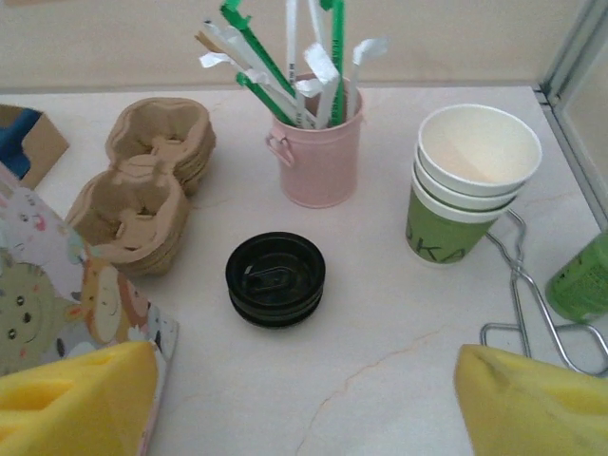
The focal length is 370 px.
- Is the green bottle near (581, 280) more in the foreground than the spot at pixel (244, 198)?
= Yes.
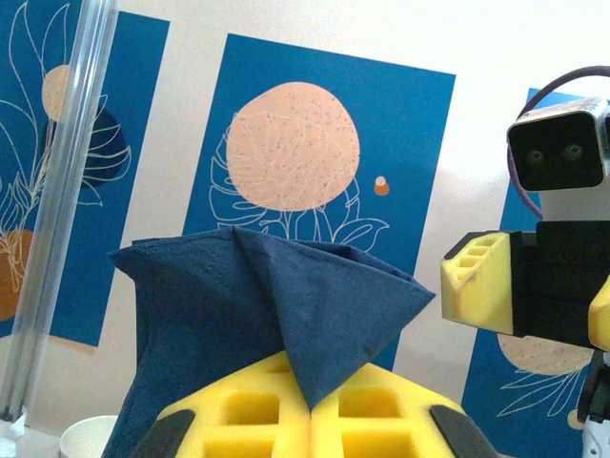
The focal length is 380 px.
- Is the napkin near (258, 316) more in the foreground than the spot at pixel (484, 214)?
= Yes.
